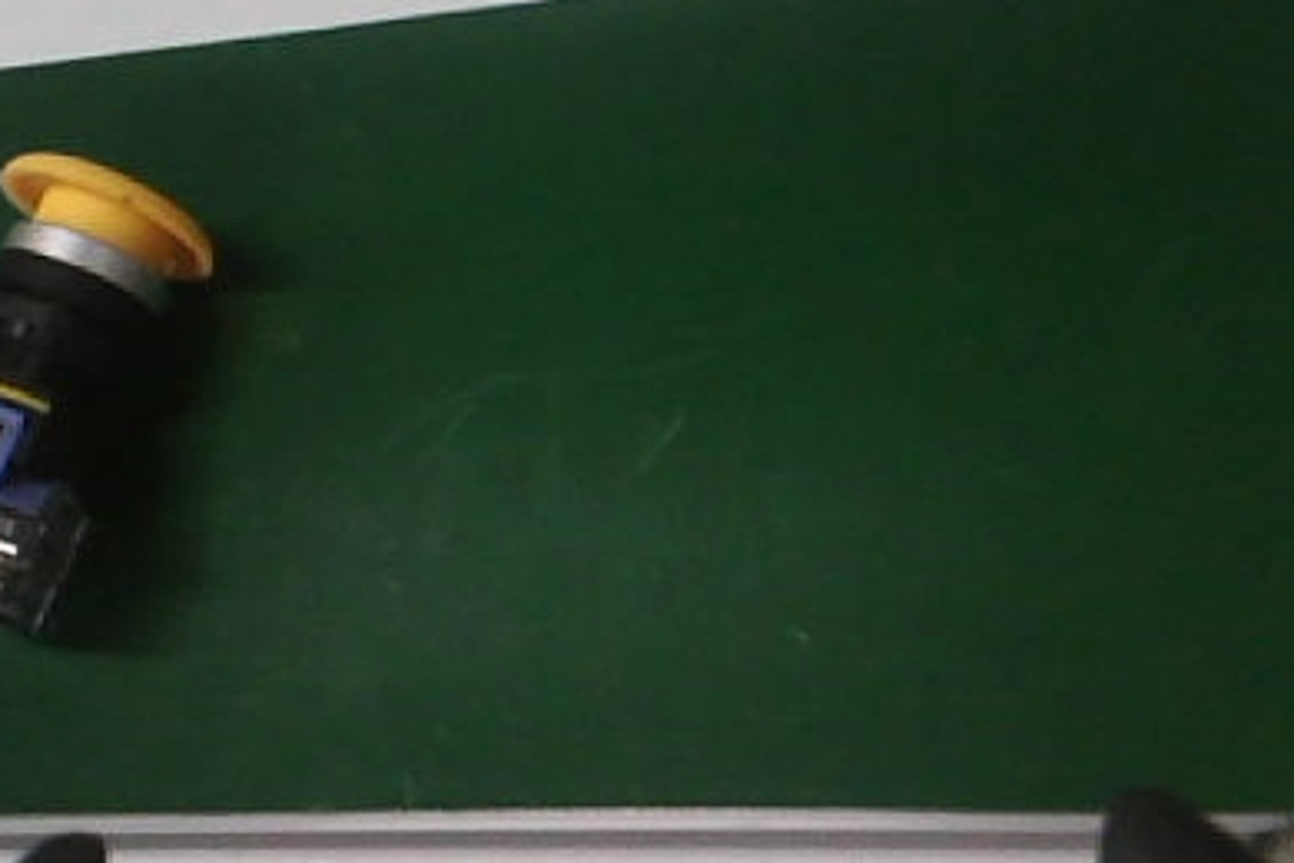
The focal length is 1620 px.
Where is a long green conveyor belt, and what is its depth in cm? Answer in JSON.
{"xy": [1053, 373], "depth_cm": 25.9}
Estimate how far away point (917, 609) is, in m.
0.253
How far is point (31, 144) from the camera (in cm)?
31.4
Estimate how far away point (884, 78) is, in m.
0.279
